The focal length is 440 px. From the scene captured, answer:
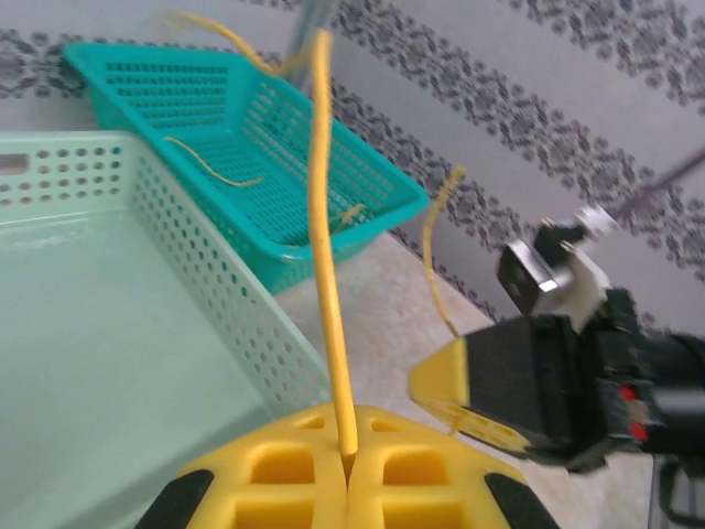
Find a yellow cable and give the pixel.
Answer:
[327, 277]

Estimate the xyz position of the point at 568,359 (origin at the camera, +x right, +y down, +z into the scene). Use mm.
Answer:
(105, 43, 202)

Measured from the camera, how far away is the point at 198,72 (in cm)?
55.9

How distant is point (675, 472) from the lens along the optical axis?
0.650 feet

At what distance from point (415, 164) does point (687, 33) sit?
33.3cm

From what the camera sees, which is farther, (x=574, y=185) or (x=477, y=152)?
(x=477, y=152)

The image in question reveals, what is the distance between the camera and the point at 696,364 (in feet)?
0.621

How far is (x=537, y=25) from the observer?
502mm

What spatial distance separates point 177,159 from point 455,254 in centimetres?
42.9

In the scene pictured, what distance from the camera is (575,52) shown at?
48.8cm

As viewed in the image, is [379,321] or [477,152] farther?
[477,152]

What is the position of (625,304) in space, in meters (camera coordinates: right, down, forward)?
(0.122, 0.016, 0.187)

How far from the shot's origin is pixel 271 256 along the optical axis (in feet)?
1.085

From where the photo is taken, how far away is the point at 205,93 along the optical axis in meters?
0.582

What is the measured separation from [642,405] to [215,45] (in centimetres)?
62.4

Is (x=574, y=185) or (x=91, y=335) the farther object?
(x=574, y=185)

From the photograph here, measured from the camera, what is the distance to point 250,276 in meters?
0.334

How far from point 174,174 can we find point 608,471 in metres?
0.527
